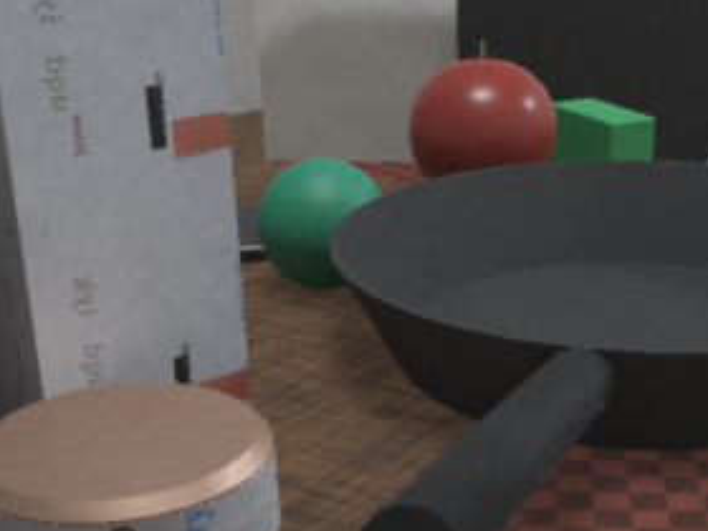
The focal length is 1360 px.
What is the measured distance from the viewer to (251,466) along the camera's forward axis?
1.224 feet

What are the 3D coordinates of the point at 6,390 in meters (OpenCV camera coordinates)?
(-0.110, 0.040, 0.447)

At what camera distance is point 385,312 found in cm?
46.4

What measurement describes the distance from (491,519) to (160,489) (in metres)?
0.113

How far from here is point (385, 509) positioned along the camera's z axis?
260 mm

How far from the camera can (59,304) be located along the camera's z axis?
16.48 inches

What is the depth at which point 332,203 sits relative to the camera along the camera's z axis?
0.576 meters

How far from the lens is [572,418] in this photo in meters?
0.355

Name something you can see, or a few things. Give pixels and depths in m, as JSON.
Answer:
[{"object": "ball", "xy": [309, 218], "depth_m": 0.576}, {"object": "can", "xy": [122, 499], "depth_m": 0.353}]

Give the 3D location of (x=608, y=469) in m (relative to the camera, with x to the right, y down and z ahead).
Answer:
(0.082, 0.065, 0.432)

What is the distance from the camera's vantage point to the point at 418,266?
0.579 metres

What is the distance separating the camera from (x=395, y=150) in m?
2.378
